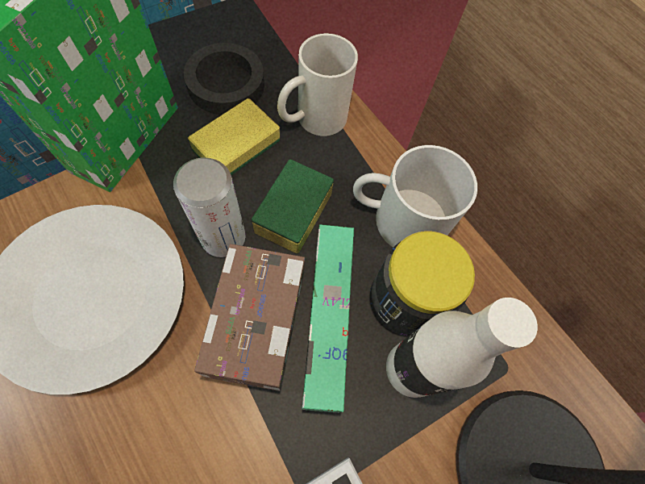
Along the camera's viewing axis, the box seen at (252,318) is 41.9 centimeters out.
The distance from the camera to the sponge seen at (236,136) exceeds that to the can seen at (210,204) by 15.2 centimeters.
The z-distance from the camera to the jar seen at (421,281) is 39.1 centimeters.
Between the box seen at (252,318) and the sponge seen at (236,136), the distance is 24.2 centimeters.
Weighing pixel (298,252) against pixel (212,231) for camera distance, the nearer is pixel (212,231).
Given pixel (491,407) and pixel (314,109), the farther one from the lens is pixel (314,109).
